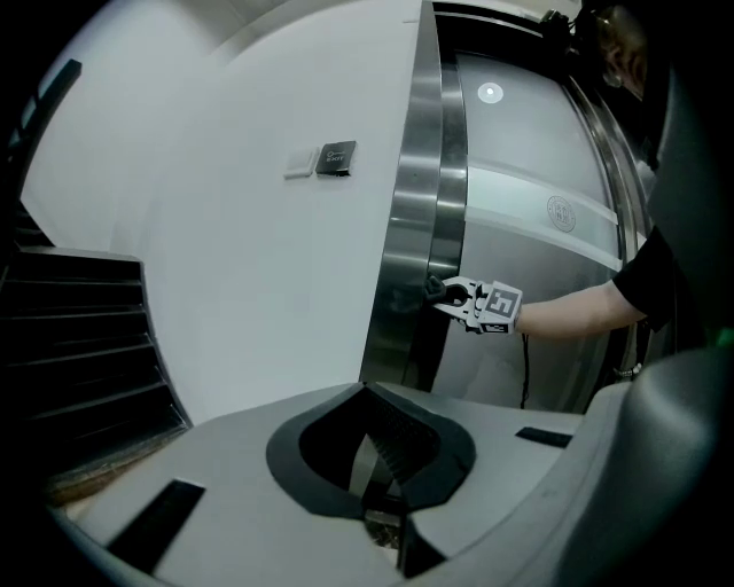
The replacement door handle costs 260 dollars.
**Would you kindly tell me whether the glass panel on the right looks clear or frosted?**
The glass panel looks mostly frosted.

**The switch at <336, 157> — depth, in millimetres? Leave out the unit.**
327

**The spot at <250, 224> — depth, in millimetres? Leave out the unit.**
397

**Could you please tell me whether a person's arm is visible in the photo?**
Yes, a person's arm is visible on the right.

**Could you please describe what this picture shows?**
A fisheye view from a gripper shows a white wall with two small square panels, dark steps on the left, and a person's arm with a gripper-like device near a metal-framed glass door.

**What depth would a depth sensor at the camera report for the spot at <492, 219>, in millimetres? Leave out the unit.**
403

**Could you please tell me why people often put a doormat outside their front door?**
People use a doormat to wipe dirt and moisture off their shoes before going inside.

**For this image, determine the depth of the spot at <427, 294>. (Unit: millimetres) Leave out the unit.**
345

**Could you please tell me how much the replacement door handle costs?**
260 dollars

